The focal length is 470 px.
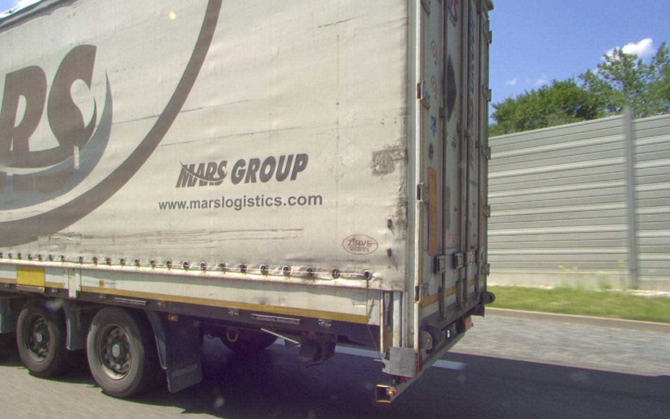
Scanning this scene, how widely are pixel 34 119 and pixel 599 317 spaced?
871 cm

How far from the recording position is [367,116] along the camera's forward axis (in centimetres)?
308

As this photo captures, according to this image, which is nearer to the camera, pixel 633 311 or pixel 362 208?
pixel 362 208

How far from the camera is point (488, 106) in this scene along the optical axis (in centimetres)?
320

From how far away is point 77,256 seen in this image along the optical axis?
4367mm

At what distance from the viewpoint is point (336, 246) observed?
3.15 metres

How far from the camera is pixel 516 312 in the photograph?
16.5 feet

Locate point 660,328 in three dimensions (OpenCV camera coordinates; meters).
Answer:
(4.86, 1.73, 7.44)

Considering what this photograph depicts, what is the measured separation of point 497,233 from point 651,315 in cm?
622

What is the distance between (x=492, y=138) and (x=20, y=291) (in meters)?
4.99

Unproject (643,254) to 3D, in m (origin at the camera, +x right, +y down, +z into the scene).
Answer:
(6.93, 1.00, 11.27)

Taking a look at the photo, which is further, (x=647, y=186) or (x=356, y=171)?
(x=647, y=186)

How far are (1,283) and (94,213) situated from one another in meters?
1.96

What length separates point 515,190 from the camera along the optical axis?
4.55 m

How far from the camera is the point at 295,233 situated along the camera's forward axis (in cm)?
331

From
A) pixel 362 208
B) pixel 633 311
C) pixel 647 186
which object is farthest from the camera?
pixel 647 186

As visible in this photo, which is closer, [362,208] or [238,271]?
[362,208]

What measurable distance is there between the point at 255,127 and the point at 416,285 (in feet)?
5.29

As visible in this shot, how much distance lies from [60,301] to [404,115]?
397 cm

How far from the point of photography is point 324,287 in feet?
10.4

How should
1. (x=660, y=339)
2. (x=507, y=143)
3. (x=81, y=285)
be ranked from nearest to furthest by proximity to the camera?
(x=507, y=143), (x=81, y=285), (x=660, y=339)

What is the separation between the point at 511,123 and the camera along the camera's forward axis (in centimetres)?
456

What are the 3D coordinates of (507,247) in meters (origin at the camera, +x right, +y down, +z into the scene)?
(1.39, 0.30, 3.93)
